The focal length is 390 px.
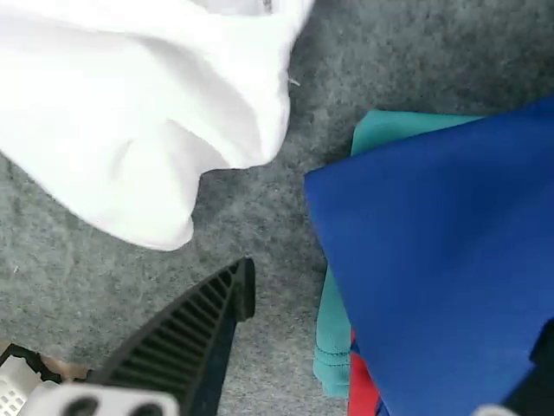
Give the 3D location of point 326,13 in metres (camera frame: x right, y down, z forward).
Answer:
(0.015, -0.069, 0.138)

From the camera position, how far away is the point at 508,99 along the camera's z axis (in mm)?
148

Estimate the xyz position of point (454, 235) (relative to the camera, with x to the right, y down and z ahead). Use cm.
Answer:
(5.3, 0.8, 12.3)

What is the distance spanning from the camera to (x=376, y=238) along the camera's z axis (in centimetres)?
13.6

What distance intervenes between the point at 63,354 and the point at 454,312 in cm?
22.9

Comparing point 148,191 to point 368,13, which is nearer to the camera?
point 368,13

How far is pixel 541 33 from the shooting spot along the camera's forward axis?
0.446 feet

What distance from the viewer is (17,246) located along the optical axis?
0.669 feet

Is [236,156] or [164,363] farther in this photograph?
[236,156]

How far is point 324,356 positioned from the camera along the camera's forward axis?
0.675ft

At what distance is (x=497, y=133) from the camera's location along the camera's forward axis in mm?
108

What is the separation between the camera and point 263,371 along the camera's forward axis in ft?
0.778

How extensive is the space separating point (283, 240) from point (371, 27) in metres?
0.099

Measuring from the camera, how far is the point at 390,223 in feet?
0.432

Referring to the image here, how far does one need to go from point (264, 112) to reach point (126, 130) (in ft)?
0.198

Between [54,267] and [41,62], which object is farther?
[54,267]

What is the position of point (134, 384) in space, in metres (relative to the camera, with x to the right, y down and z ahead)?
(-0.030, 0.035, 0.078)

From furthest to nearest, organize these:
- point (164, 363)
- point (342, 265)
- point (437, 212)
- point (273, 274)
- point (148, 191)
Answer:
point (273, 274) → point (148, 191) → point (342, 265) → point (437, 212) → point (164, 363)

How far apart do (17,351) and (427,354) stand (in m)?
0.248

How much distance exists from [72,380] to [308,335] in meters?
0.170

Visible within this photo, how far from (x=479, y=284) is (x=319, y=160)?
0.077 metres

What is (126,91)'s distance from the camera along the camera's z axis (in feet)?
0.508

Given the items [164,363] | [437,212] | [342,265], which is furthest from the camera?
[342,265]
